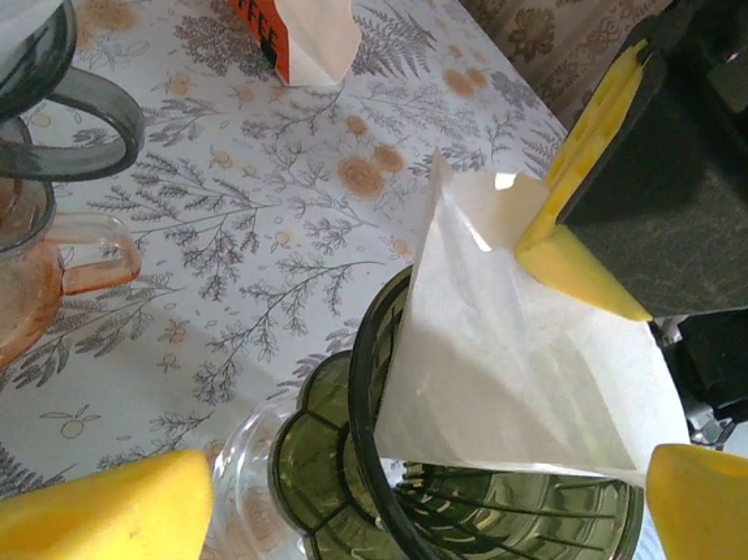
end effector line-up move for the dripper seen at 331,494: left by 34mm, down by 73mm
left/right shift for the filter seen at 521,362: right by 24mm
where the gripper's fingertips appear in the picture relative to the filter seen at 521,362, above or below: below
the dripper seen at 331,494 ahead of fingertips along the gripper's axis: 59mm
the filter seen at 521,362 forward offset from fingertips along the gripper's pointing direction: 40mm
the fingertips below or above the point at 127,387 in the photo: below
